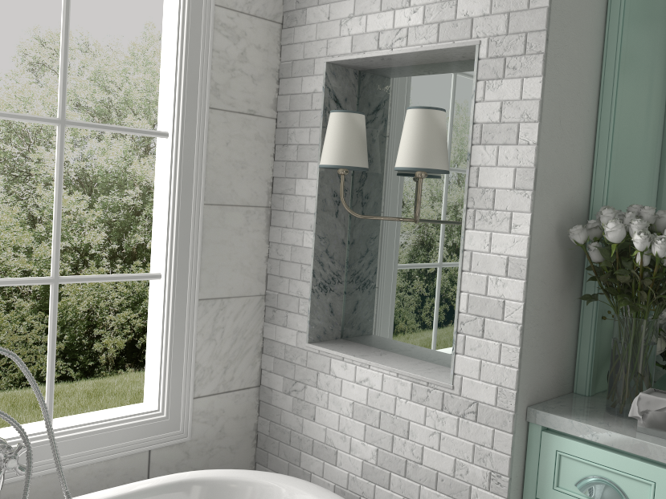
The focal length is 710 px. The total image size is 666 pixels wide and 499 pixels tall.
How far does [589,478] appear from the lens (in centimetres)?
204

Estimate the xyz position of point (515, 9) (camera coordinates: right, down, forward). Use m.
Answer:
(0.55, -0.72, 2.11)

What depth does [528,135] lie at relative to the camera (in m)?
2.08

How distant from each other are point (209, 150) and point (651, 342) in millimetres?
1678

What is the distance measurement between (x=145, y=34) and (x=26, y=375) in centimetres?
657

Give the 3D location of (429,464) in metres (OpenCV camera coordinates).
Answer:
(0.32, 0.71, 2.36)

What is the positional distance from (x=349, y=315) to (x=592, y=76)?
1291 mm

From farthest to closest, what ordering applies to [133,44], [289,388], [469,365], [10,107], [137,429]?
[133,44], [10,107], [289,388], [137,429], [469,365]

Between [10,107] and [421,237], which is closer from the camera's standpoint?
[421,237]

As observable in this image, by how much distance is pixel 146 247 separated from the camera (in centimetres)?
828

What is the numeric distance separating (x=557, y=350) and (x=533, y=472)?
0.39 meters

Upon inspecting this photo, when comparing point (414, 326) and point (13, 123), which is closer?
point (414, 326)

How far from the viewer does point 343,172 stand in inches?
101

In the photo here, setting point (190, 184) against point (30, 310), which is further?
point (30, 310)

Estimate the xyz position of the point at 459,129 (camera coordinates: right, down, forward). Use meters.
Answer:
(0.45, -0.42, 2.48)

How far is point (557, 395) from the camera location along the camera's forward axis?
2308mm

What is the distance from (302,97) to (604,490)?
1756mm

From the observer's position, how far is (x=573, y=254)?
7.51ft

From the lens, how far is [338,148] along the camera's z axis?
2.51 m

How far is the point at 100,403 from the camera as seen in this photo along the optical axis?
8.10 meters

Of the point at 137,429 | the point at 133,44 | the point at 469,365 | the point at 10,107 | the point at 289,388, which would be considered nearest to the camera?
the point at 469,365

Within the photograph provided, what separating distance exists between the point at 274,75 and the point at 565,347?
1546mm

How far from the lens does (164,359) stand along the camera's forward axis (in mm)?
2669
